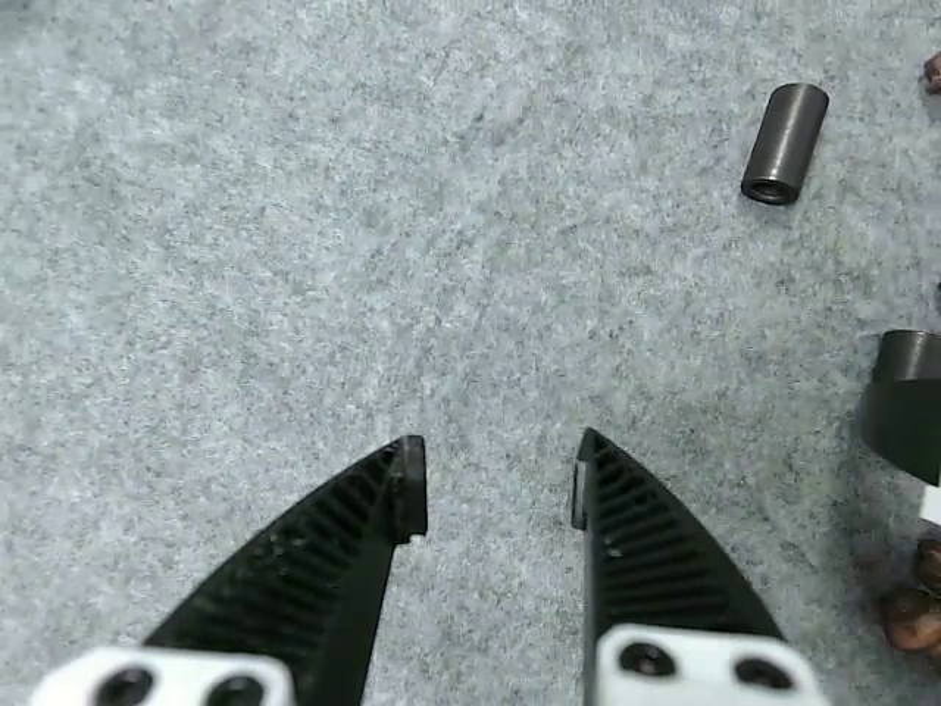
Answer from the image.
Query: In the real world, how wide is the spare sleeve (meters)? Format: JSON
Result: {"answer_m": 0.016}
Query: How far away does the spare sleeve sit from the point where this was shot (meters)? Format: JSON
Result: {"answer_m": 0.190}
